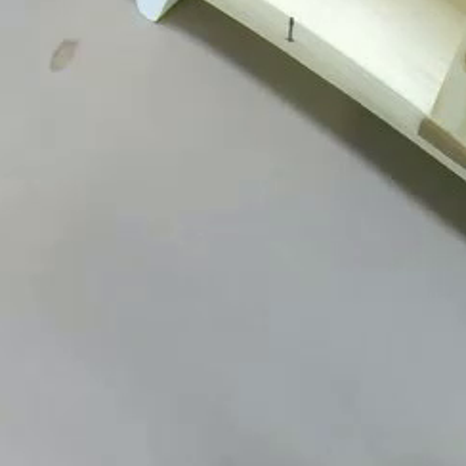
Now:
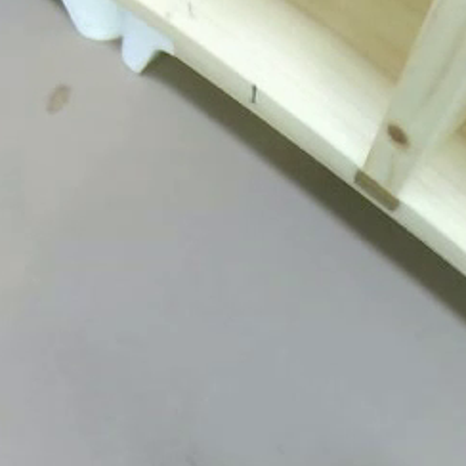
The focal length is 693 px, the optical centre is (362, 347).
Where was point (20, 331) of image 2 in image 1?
[19, 324]
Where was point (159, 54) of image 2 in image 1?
out of view
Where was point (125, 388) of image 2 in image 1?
[143, 390]
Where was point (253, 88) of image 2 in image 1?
[289, 22]
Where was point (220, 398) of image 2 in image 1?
[257, 400]
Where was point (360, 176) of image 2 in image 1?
[425, 127]
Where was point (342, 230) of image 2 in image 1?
[401, 196]
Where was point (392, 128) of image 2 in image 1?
out of view
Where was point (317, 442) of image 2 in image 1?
[375, 451]
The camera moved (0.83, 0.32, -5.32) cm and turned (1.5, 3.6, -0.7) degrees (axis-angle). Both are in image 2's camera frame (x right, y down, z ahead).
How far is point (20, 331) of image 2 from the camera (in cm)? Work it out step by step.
In image 1: (19, 324)
Lens distortion: too large to triangulate
Depth ≈ 29.2 cm
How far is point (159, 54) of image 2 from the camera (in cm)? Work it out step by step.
In image 1: out of view, so can't triangulate
Depth ≈ 32.7 cm
